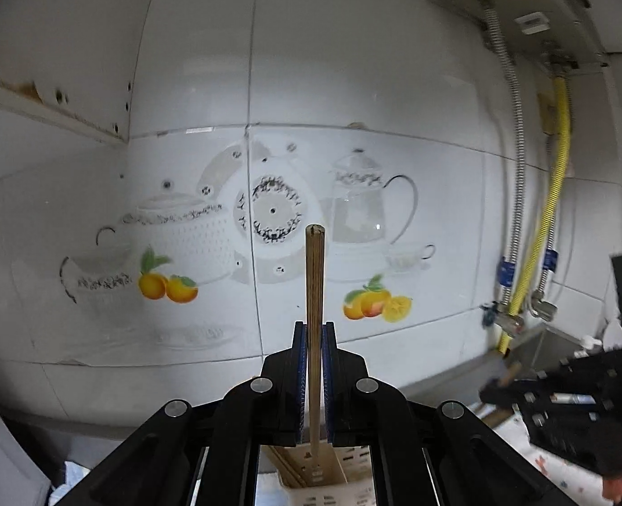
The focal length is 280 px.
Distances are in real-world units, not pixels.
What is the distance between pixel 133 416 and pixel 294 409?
35.5 centimetres

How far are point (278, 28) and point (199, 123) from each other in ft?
0.46

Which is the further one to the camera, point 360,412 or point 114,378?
point 114,378

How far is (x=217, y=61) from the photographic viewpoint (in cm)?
22.1

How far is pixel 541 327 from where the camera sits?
1.563 ft

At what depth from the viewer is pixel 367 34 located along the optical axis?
25.4 centimetres

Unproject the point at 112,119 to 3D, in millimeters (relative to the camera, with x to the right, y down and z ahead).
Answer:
(-171, -116, 174)

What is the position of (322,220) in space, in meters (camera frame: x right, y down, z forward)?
(0.012, -0.034, 0.289)

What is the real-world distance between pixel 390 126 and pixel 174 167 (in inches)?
9.33

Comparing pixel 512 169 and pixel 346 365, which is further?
pixel 512 169

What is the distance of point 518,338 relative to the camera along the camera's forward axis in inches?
17.82

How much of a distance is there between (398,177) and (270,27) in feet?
0.75

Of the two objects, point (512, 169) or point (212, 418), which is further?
point (512, 169)

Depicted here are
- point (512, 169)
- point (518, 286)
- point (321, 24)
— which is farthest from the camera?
point (518, 286)

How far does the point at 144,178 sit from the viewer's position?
0.749 ft

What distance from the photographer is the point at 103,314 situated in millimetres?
239

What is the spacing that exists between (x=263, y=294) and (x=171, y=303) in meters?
0.10

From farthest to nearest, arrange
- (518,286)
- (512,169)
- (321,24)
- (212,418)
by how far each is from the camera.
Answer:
1. (518,286)
2. (512,169)
3. (321,24)
4. (212,418)

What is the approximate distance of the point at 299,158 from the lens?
0.880 ft

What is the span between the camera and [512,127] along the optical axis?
34.6 cm

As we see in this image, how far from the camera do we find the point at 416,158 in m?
0.30

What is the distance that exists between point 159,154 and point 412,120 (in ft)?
0.93

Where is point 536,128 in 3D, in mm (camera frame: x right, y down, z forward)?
(440, -248, 368)
